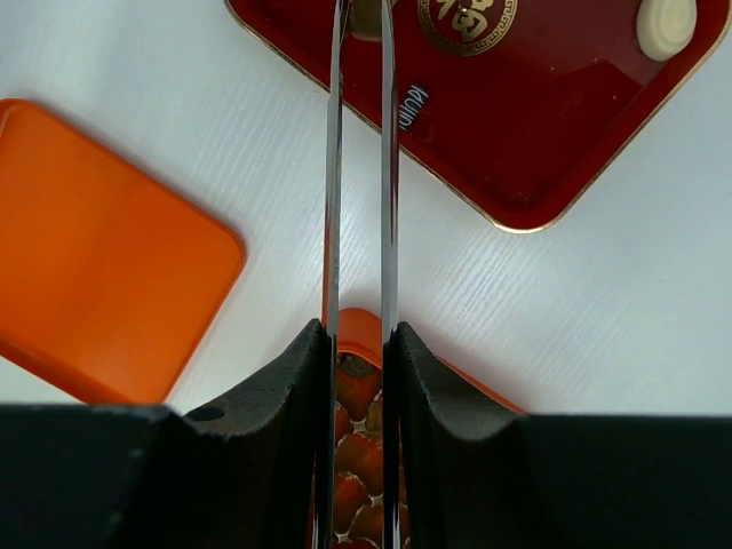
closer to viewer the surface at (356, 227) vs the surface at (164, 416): surface at (164, 416)
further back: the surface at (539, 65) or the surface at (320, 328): surface at (539, 65)
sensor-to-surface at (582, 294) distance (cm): 29.8
